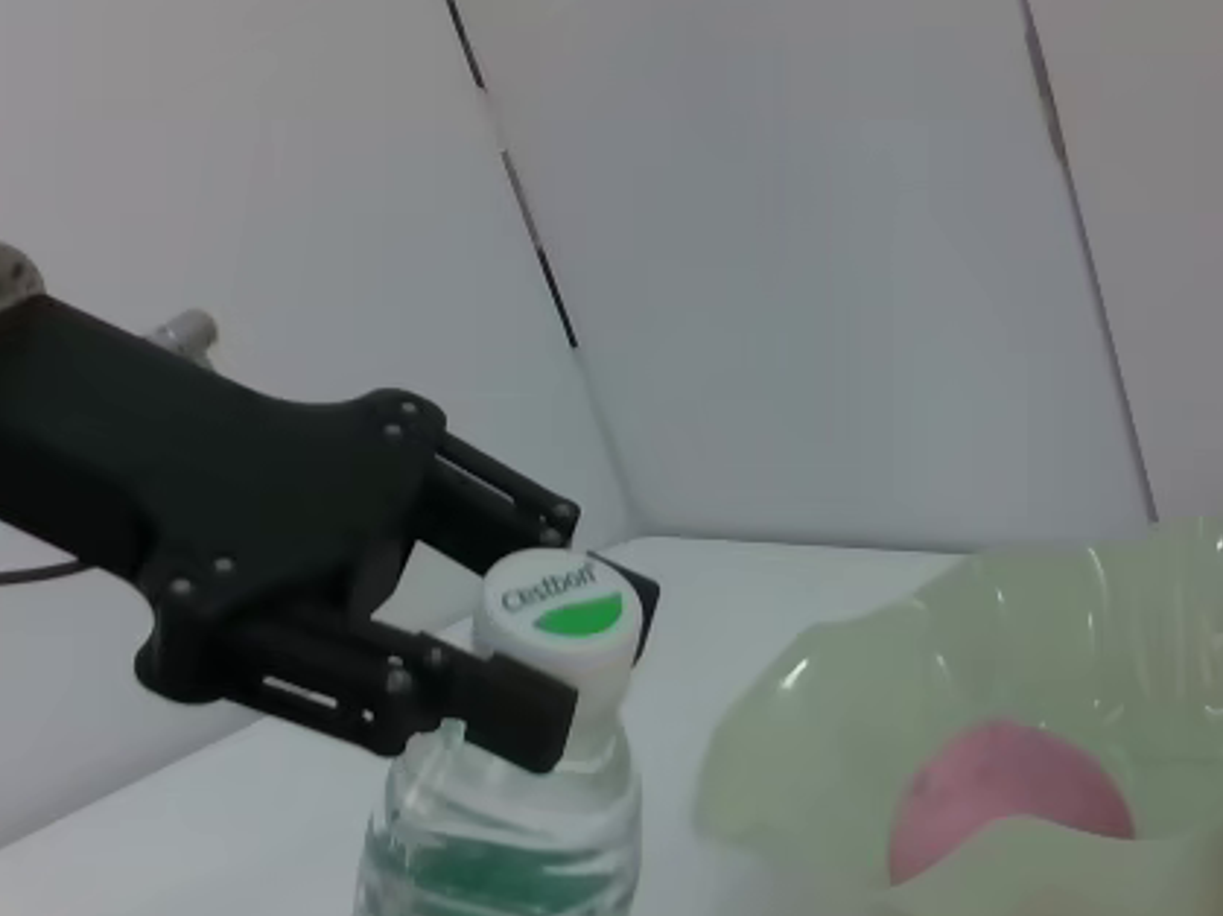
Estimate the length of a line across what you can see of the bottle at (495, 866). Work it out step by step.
Physical size ≈ 5.9 cm
Edge pixels: (365, 834), (631, 901)
Apparent size = √((631 - 365)² + (901 - 834)²) = 274 px
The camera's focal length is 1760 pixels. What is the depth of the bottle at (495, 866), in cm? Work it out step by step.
Depth = focal length × physical size / apparent size = 1760 × 5.9 / 274 = 37.9 cm
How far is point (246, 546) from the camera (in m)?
0.32
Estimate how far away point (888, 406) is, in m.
0.81
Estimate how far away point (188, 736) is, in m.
0.94
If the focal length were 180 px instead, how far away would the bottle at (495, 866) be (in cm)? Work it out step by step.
Depth = focal length × physical size / apparent size = 180 × 5.9 / 274 = 3.9 cm
